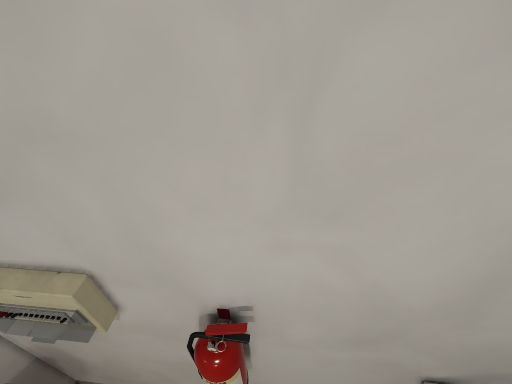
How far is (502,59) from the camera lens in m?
0.292

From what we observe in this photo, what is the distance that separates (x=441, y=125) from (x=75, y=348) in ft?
5.570

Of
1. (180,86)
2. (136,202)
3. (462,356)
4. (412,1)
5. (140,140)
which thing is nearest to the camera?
(412,1)

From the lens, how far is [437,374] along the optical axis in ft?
3.105

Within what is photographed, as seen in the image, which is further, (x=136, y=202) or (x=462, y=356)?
(x=462, y=356)

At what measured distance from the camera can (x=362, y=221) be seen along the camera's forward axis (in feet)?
1.574

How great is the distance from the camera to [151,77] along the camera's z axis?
1.136ft

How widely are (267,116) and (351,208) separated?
0.240m

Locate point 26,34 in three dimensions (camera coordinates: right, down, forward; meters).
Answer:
(-0.309, -0.212, 0.327)

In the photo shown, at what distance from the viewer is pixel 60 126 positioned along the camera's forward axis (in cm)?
41.2

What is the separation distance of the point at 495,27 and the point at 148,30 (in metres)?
0.410

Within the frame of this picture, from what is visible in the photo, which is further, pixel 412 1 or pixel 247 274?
pixel 247 274

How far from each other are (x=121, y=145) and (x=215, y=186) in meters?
0.177

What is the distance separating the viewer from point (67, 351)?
126.0 centimetres

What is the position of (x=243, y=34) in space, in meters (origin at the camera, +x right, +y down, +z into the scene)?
(-0.016, -0.196, 0.302)

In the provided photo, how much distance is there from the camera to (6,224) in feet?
1.990

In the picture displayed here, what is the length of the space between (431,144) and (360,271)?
340mm

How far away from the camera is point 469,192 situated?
1.355ft

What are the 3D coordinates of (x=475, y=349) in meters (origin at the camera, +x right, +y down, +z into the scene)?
(0.705, 0.506, 0.779)

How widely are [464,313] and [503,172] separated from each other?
1.569 feet

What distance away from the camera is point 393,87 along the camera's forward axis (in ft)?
1.059

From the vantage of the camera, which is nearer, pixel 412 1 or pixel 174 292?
pixel 412 1

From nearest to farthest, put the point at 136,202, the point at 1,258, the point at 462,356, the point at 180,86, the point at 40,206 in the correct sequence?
the point at 180,86, the point at 136,202, the point at 40,206, the point at 1,258, the point at 462,356
